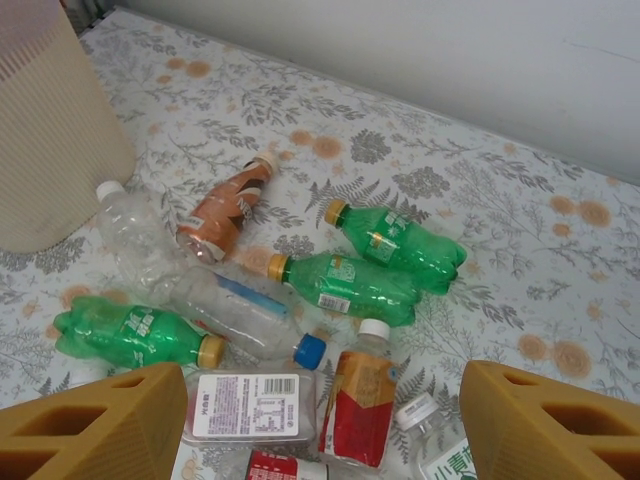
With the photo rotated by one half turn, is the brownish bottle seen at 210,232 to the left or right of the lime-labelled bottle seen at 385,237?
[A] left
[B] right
B
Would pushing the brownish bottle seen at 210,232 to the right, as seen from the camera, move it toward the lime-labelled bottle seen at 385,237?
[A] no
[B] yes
B
